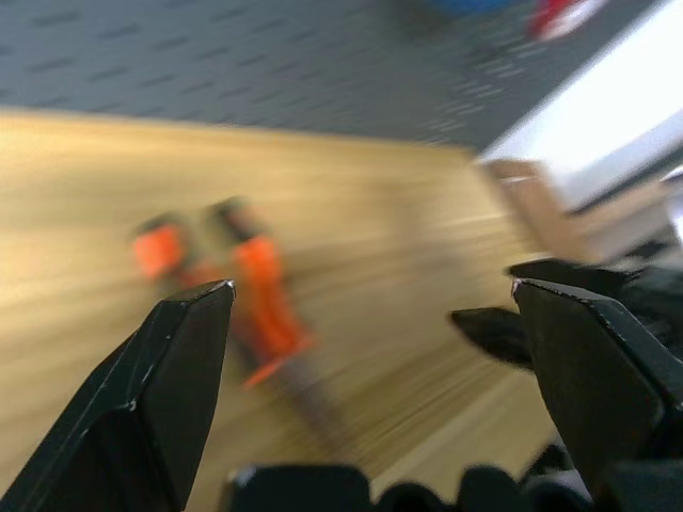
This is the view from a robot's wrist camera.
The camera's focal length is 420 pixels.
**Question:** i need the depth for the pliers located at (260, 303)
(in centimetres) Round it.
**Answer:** 23 centimetres or so.

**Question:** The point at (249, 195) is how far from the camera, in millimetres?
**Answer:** I'd say 267 millimetres.

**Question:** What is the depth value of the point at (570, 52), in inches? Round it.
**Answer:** Somewhere near 16 inches.

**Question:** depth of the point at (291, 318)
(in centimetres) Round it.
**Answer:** 24 centimetres.

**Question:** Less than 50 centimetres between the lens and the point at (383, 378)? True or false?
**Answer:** True

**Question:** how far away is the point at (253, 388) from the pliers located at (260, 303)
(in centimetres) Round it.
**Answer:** About 5 centimetres.

